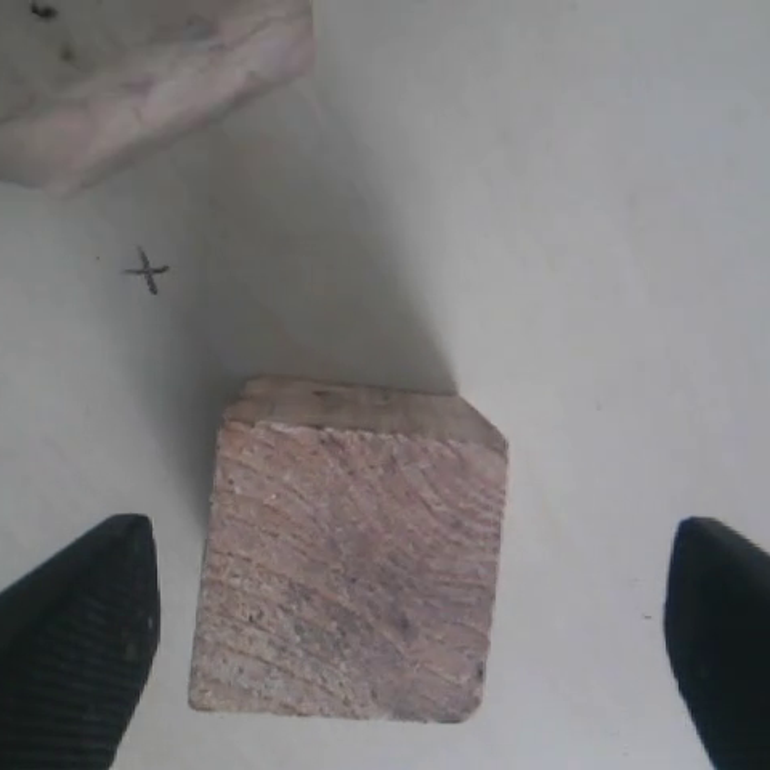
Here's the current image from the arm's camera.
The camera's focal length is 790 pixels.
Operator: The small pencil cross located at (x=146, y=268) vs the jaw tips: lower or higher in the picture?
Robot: higher
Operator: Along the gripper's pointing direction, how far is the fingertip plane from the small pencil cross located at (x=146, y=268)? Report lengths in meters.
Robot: 0.068m
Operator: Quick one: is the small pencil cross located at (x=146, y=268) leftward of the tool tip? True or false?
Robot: true
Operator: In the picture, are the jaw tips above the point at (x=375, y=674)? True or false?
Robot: true
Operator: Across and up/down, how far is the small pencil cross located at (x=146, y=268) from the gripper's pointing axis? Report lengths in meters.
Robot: left 0.056m; up 0.029m
